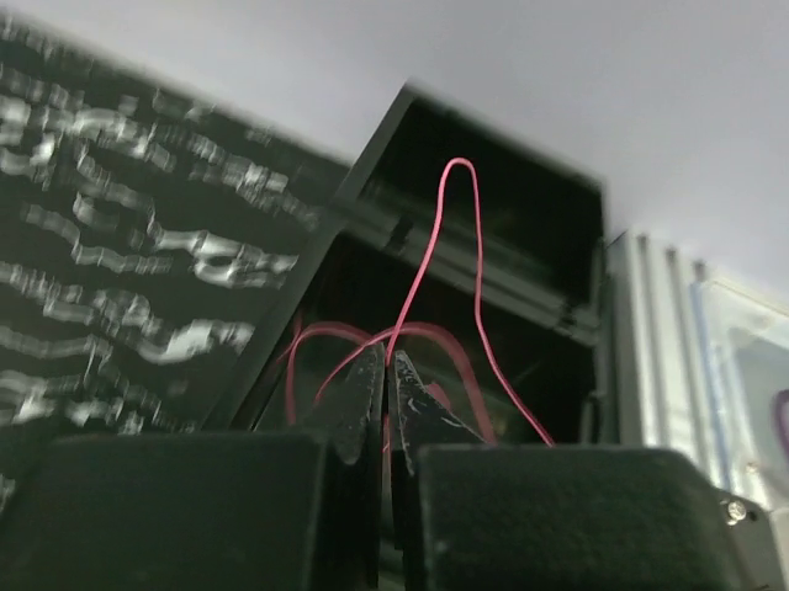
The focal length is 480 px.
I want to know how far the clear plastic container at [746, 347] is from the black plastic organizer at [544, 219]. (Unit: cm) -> 21.5 centimetres
